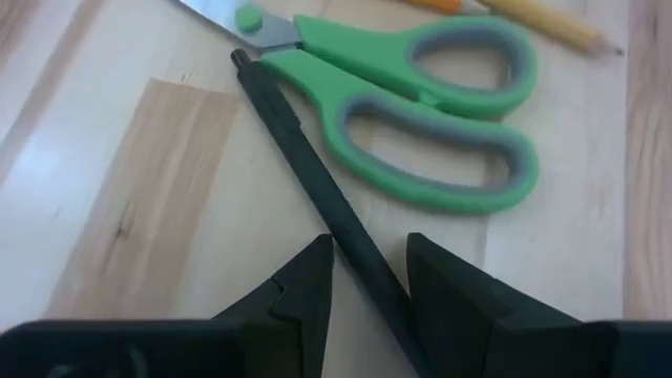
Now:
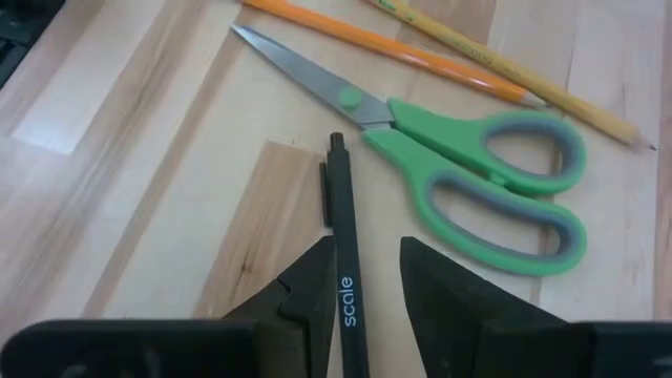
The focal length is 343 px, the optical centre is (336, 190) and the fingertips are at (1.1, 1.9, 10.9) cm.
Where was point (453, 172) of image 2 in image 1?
[375, 97]
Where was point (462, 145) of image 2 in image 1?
[384, 62]
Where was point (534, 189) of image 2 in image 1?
[475, 107]
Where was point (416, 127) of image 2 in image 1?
[328, 46]
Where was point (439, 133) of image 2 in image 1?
[356, 51]
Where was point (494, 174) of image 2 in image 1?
[424, 94]
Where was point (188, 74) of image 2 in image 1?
out of view
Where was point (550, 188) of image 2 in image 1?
[495, 104]
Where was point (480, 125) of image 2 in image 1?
[407, 37]
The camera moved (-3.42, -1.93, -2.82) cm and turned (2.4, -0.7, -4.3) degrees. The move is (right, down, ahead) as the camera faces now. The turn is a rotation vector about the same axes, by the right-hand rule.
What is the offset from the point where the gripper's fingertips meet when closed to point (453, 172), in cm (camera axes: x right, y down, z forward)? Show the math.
Match in image 1: (375, 97)
Lens distortion: small
Without the rotation = (375, 97) rotated by (-2.4, 0.7, 4.3) degrees = (385, 115)
Shift in x = 385 - 453 = -68 px
Pixels from centre = 385 - 336 = 49 px
Depth = (focal length × move right - pixels from centre × move ahead) / shift = (343 × (-3.42) - 49 × (-2.82)) / (-68) = (-1173.06 - (-138.18)) / (-68) = -1034.88 / (-68) = 15.2 cm
Right of the camera = (x - centre x) × depth / focal length = (453 - 336) × 15.2 / 343 = 5.2 cm
Down from the camera = (y - centre y) × depth / focal length = (172 - 190) × 15.2 / 343 = -0.8 cm
Offset = (right, down, depth) - fingertips = (5.2, -0.8, 15.2) - (1.1, 1.9, 10.9) = (4.1, -2.7, 4.3) cm
Between the fingers? no
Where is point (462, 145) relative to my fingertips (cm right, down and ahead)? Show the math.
Match in image 1: (384, 62)
Lens distortion: small
Without the rotation = (384, 62) rotated by (-2.4, 0.7, 4.3) degrees = (396, 82)
Shift in x = 396 - 462 = -66 px
Pixels from centre = 396 - 336 = 60 px
Depth = (focal length × move right - pixels from centre × move ahead) / shift = (343 × (-3.42) - 60 × (-2.82)) / (-66) = (-1173.06 - (-169.2)) / (-66) = -1003.86 / (-66) = 15.2 cm
Right of the camera = (x - centre x) × depth / focal length = (462 - 336) × 15.2 / 343 = 5.6 cm
Down from the camera = (y - centre y) × depth / focal length = (145 - 190) × 15.2 / 343 = -2.0 cm
Offset = (right, down, depth) - fingertips = (5.6, -2.0, 15.2) - (1.1, 1.9, 10.9) = (4.5, -3.9, 4.3) cm
Between the fingers? no
